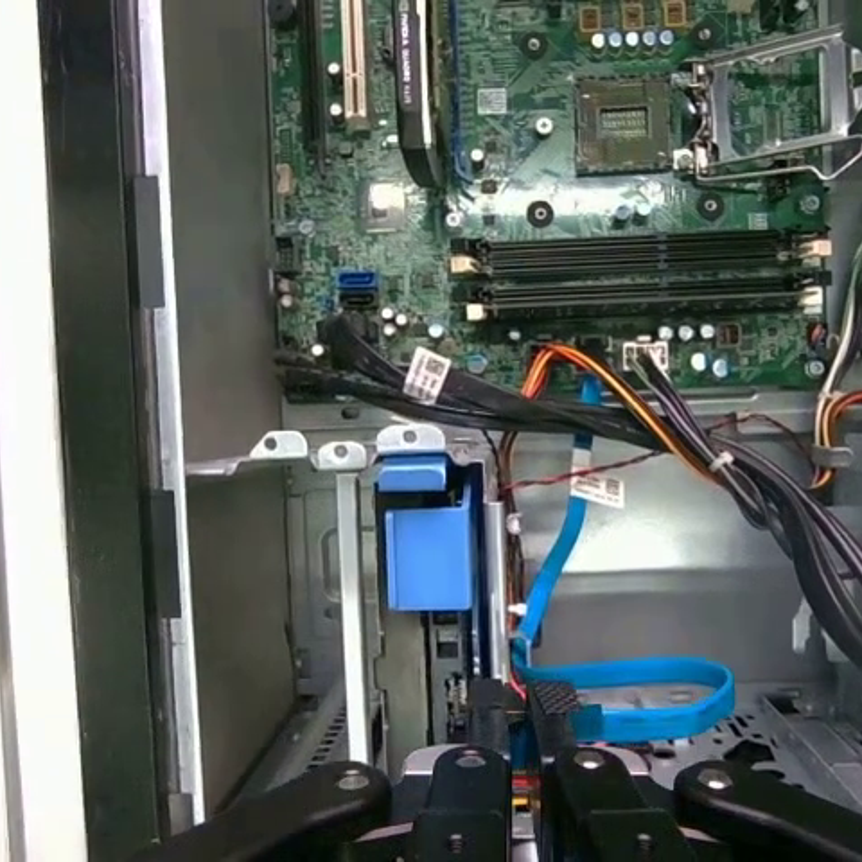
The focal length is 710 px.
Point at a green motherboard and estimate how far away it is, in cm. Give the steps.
Position in the image: (501, 214)
Edge pixels: (275, 193), (825, 193)
Apparent size = 825 − 275 = 550 px
Actual size ≈ 24.5 cm
Depth = focal length × actual size / apparent size = 710 × 24.5 / 550 = 31.6 cm
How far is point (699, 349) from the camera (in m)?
0.315
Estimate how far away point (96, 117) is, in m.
0.166
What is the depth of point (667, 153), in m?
0.312
